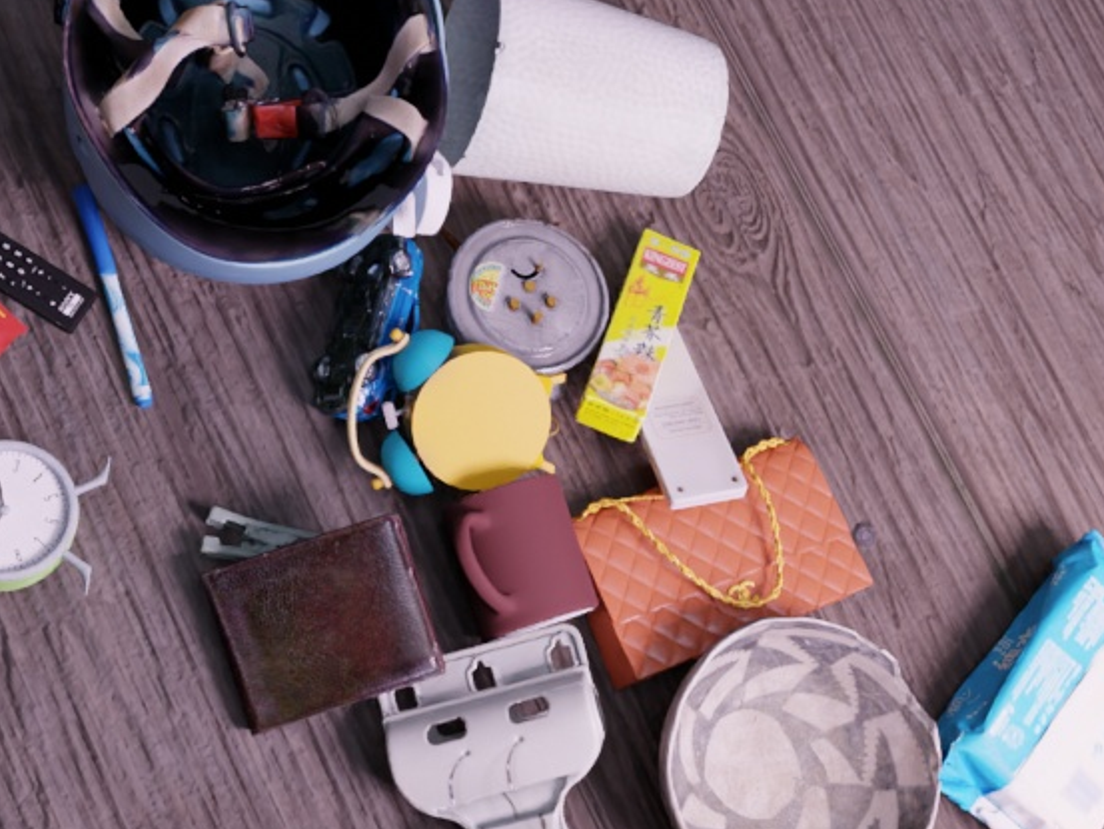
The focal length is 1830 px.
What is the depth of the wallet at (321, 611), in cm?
104.8
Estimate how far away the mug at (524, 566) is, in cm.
107.8
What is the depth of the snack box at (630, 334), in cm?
116.0
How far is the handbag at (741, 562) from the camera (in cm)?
114.1
